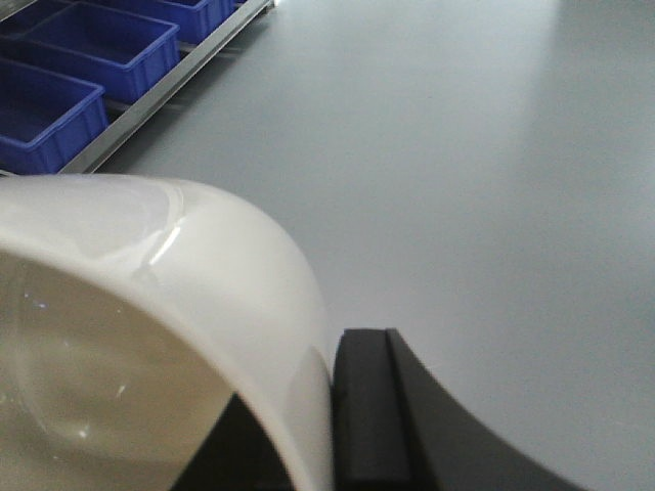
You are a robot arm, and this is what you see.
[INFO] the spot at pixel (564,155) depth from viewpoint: 1.7 metres
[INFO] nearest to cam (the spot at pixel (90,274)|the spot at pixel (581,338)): the spot at pixel (90,274)
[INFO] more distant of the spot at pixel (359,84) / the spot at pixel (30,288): the spot at pixel (359,84)
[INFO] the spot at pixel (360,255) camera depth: 1.5 metres
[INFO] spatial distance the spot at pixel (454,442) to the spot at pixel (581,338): 1.3 metres
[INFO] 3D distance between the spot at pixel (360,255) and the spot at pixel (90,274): 1.4 metres
